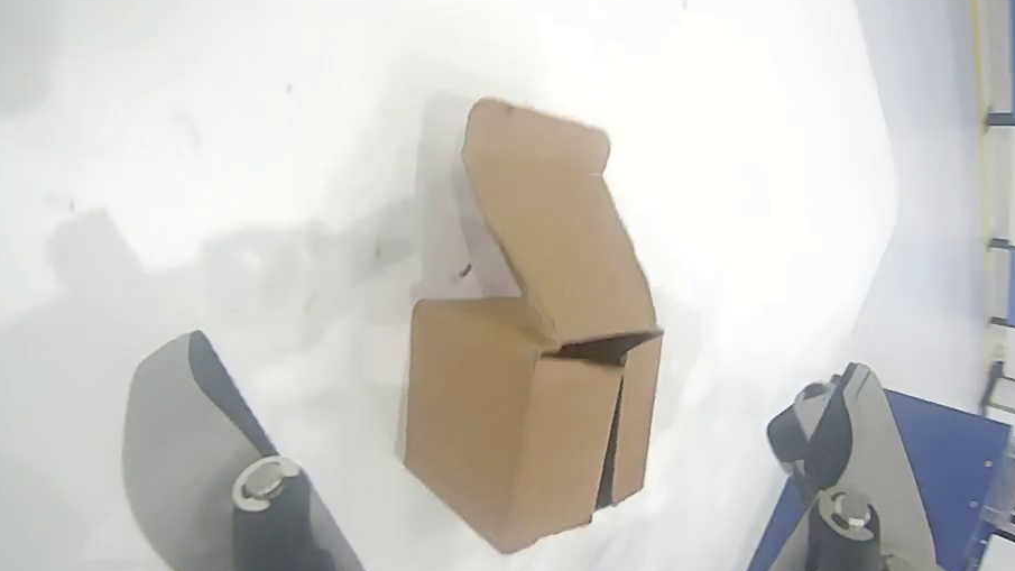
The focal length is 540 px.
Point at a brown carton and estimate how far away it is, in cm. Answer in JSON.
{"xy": [531, 393], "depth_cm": 19.0}
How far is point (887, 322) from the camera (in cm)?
285.2
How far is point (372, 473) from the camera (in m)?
0.244
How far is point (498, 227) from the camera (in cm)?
19.8
